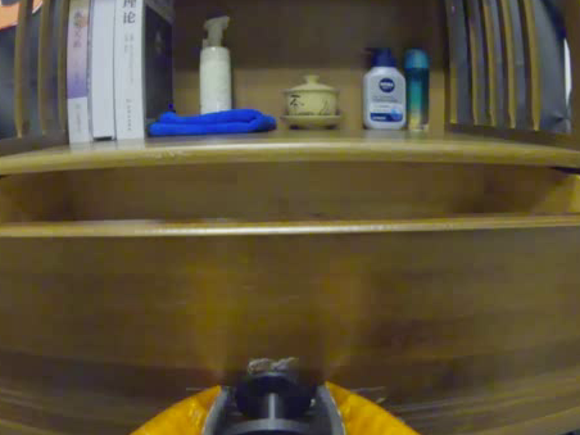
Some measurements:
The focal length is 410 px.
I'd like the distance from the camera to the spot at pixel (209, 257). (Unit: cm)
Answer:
13 centimetres
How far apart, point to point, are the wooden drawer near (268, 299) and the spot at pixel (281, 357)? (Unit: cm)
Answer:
3 centimetres
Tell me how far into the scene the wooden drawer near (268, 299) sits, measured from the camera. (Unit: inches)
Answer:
5 inches
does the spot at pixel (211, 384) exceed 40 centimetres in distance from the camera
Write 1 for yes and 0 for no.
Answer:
0
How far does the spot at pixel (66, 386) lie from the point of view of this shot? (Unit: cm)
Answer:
14 centimetres
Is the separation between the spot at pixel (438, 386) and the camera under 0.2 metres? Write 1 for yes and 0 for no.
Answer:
1
